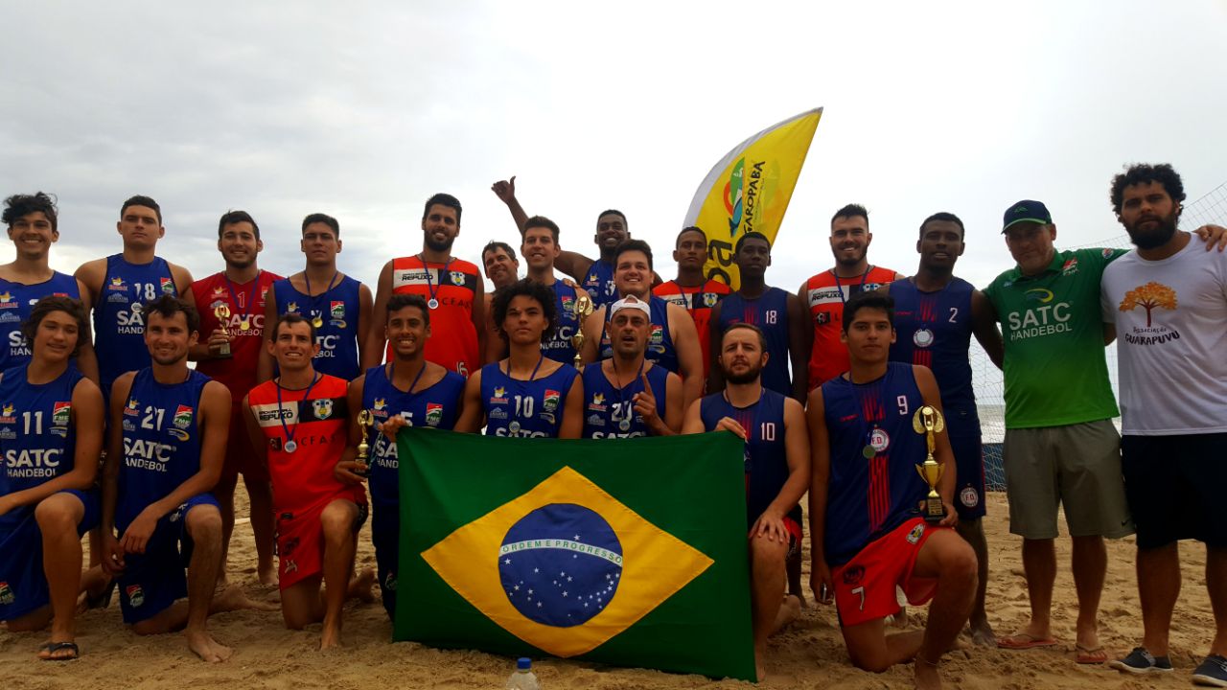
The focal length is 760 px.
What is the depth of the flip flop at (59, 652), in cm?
486.3
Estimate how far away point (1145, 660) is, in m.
4.781
